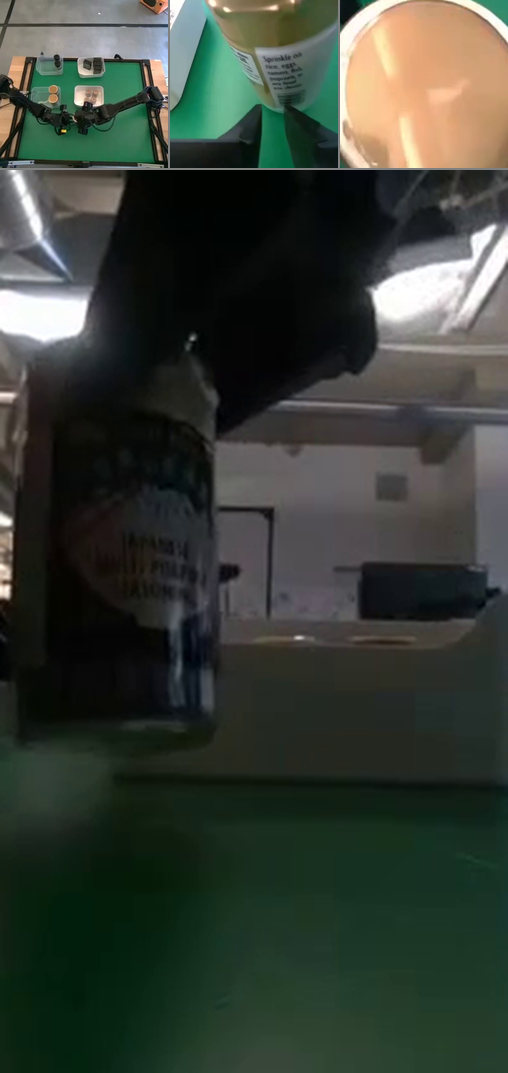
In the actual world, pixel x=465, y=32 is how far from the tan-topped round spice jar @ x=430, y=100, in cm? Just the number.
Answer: 2.1
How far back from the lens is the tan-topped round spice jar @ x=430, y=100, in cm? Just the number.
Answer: 9.9
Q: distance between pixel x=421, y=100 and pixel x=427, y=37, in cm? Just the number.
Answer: 1.7
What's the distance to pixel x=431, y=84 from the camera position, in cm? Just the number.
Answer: 9.9
